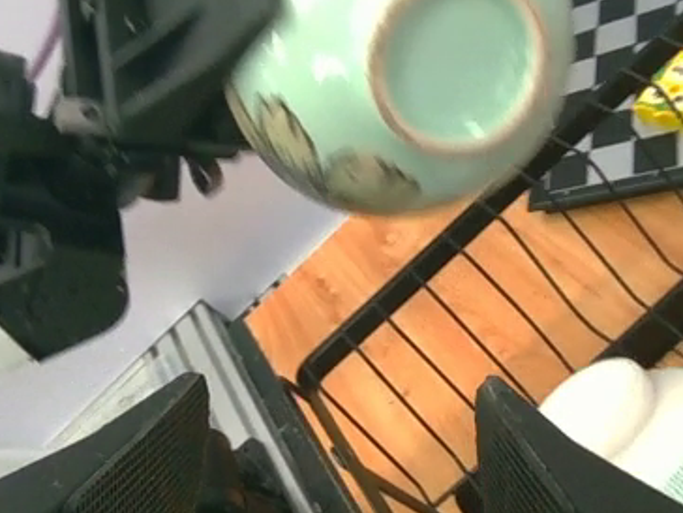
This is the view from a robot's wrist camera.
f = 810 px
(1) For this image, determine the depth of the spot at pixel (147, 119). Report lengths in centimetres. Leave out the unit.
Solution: 27.0
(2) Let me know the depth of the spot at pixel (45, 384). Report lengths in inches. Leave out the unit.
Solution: 33.9
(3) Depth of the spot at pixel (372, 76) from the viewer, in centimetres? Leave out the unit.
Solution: 21.9
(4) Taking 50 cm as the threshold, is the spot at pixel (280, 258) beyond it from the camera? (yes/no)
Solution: yes
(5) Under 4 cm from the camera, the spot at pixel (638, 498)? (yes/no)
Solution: no
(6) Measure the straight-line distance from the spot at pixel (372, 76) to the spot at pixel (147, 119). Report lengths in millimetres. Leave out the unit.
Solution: 88
